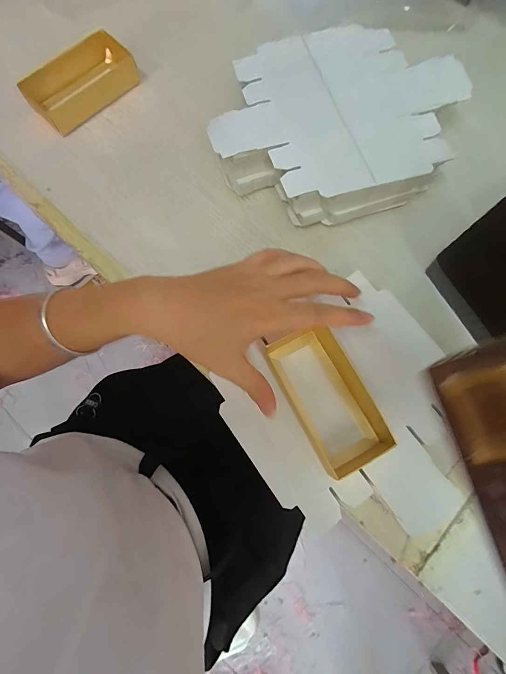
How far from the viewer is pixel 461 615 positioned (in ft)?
0.877

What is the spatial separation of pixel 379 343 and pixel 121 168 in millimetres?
329

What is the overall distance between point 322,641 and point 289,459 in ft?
2.926

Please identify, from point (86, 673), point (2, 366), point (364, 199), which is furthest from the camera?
point (364, 199)

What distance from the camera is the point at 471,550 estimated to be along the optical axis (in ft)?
0.914

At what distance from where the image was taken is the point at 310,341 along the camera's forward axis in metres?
0.303

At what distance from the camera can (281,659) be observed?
2.756ft

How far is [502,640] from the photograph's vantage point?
0.265m

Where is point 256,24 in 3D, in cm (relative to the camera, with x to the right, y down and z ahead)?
(0.5, -39.3, 42.4)

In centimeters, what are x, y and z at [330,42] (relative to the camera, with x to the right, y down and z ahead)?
(7.7, -29.6, 33.9)

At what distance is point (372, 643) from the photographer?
2.839 ft

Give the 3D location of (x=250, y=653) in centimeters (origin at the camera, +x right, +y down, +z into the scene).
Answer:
(-0.6, 80.1, 85.2)

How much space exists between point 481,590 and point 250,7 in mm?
666

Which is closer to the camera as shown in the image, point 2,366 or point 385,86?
point 2,366

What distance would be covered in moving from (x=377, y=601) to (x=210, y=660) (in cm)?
64.5

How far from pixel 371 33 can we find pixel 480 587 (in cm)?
53.4

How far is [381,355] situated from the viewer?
1.015ft

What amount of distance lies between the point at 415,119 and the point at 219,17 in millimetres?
289

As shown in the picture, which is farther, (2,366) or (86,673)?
(2,366)

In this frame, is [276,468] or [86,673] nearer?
[86,673]

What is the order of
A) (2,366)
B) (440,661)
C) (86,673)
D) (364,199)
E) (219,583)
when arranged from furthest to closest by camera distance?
(440,661) > (219,583) > (364,199) > (2,366) > (86,673)

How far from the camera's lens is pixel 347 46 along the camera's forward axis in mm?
340

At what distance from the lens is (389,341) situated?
0.309m
